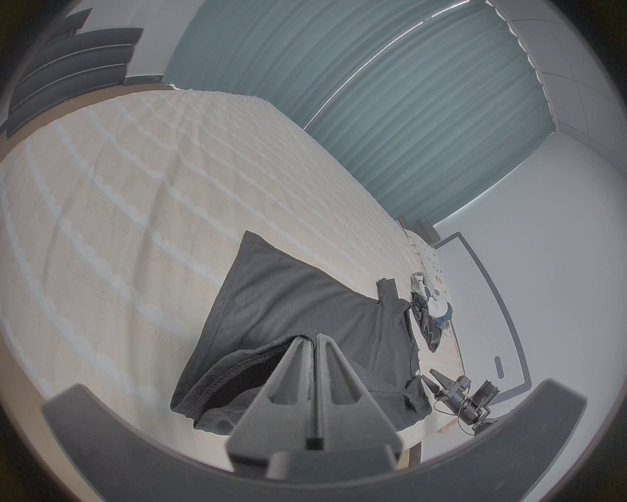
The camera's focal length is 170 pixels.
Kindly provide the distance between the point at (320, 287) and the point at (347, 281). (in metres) 0.116 m
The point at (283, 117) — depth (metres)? 0.876 m
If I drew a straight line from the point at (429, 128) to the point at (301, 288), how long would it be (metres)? 1.769 m
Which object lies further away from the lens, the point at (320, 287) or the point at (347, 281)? the point at (347, 281)
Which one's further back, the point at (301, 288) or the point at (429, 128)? the point at (429, 128)
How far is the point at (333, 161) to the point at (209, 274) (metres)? 1.093 m
